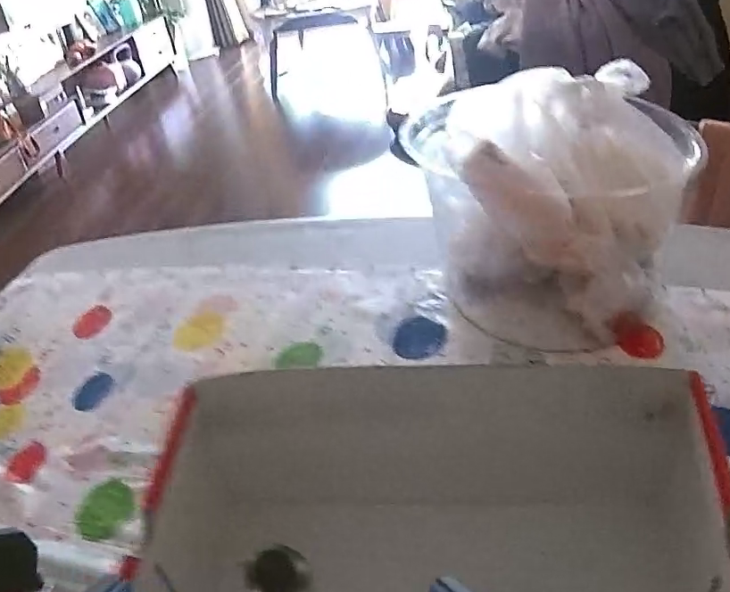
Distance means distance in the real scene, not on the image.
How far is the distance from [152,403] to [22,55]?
348.2cm

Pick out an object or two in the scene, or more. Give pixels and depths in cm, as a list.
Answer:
- box (441, 469): 38.1 cm

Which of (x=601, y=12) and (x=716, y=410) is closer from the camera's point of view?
(x=716, y=410)

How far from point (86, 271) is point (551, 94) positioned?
537 mm

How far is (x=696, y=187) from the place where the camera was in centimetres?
78.5

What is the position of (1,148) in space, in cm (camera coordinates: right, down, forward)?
(-165.9, -77.2, 275.4)

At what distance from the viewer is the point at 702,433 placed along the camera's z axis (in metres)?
0.295

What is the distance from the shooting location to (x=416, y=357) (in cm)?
51.9

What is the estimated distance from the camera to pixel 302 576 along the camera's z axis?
36.4 cm

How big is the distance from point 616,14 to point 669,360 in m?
1.534

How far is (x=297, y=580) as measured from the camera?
1.187ft

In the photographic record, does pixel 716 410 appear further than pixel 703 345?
No

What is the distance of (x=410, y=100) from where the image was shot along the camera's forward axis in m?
2.886

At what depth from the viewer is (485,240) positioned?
522mm

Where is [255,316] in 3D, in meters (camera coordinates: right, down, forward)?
(-0.098, 0.018, 0.592)

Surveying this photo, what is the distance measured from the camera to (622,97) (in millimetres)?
458

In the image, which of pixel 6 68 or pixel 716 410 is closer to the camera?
pixel 716 410

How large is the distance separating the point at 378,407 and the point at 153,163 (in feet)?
10.111
